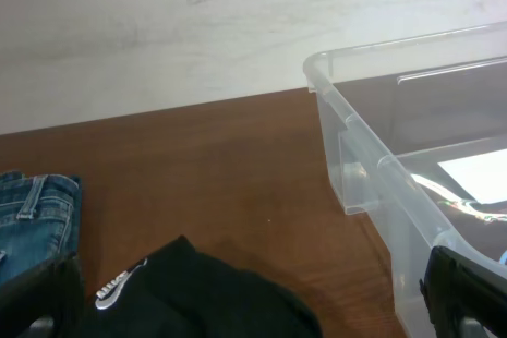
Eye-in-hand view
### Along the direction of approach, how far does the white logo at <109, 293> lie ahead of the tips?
94 millimetres

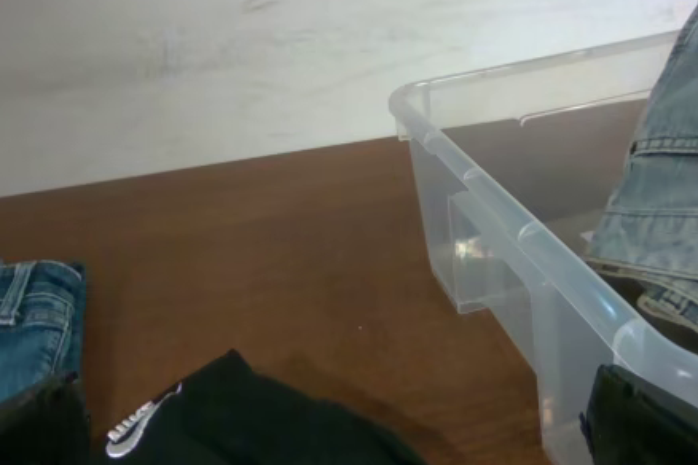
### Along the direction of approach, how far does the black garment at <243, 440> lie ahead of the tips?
97 millimetres

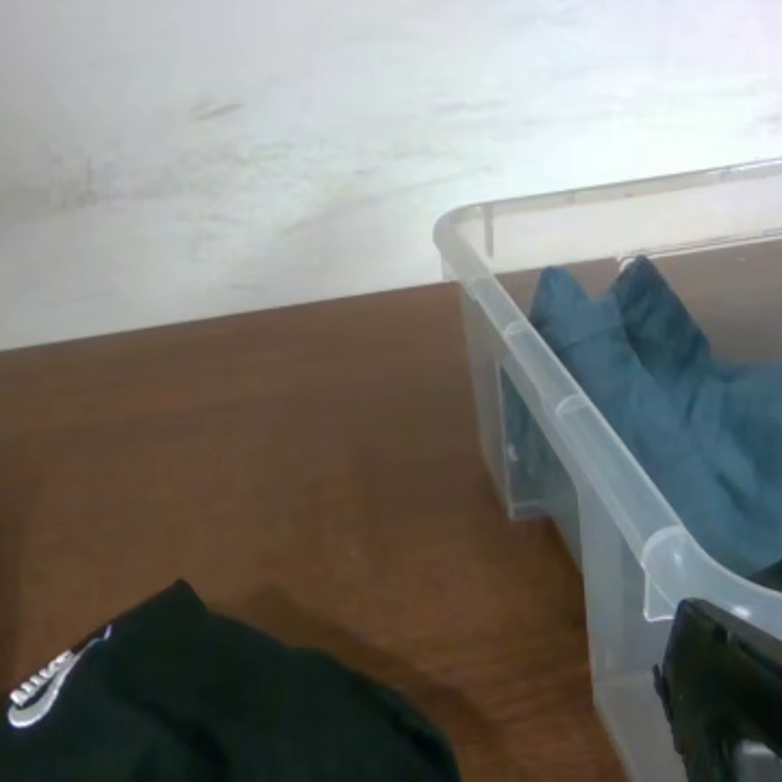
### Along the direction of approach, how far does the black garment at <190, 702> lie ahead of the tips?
97 millimetres

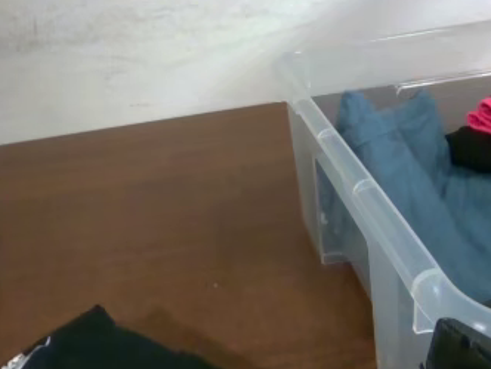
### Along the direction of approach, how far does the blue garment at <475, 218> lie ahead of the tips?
174 millimetres

